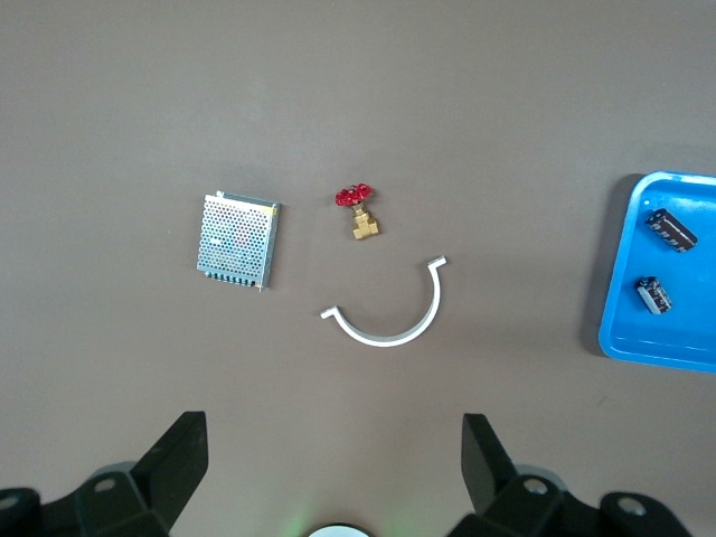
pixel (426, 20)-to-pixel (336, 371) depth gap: 10 centimeters
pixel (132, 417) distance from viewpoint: 72 centimeters
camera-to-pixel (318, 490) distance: 72 centimeters
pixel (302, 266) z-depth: 65 centimeters
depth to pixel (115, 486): 10 centimeters
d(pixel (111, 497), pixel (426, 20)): 64 centimeters
